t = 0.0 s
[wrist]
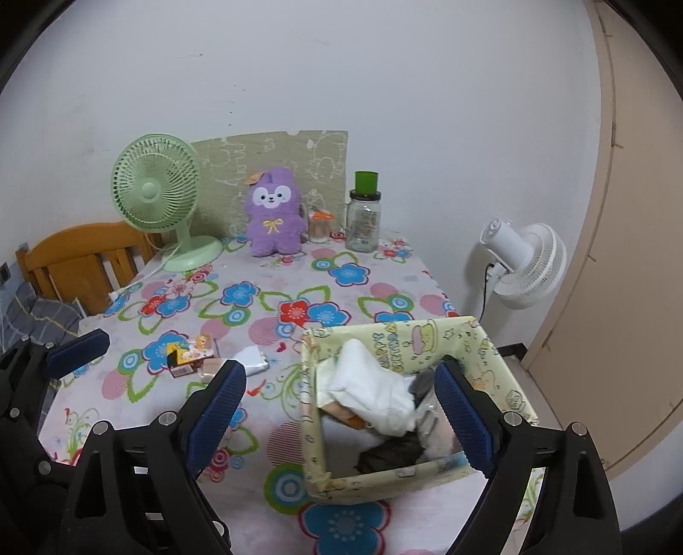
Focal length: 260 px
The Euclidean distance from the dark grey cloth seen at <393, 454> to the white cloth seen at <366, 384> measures 7.1 centimeters.
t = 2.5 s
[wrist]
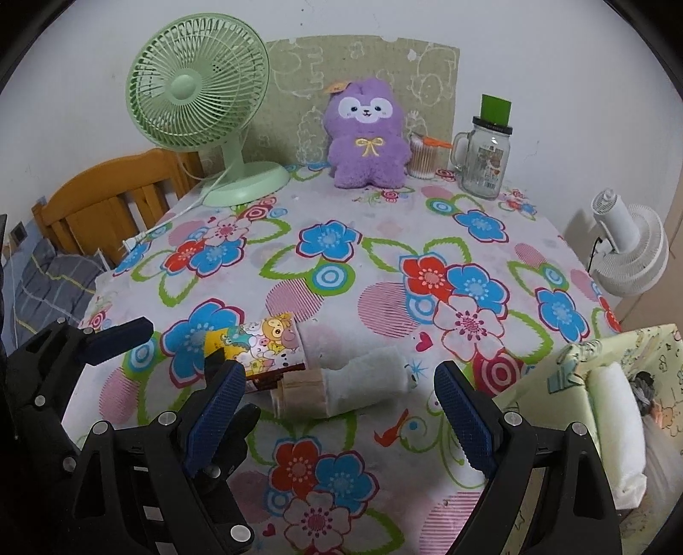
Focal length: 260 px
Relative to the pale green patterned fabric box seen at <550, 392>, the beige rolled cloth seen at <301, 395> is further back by 7.4 centimeters.
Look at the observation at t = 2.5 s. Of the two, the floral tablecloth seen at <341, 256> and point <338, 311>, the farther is the floral tablecloth seen at <341, 256>.
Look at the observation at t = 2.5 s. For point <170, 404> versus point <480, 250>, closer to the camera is point <170, 404>.
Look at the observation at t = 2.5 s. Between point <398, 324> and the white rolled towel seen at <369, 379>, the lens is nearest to the white rolled towel seen at <369, 379>.
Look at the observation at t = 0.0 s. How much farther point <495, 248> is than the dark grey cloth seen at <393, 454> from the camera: 44.8 centimeters.
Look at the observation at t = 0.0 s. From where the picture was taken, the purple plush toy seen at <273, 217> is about 56.9 centimeters away.
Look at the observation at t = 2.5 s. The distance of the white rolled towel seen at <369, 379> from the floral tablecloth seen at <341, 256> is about 15.6 centimeters.
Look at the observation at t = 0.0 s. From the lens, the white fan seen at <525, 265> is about 62.5 centimeters away.
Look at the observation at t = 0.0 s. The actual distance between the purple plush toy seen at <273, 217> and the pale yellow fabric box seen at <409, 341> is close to 43.2 centimeters.
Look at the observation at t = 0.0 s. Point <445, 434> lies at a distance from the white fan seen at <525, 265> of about 66.6 centimeters.
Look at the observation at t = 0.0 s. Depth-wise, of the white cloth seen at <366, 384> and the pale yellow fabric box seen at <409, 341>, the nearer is the white cloth.
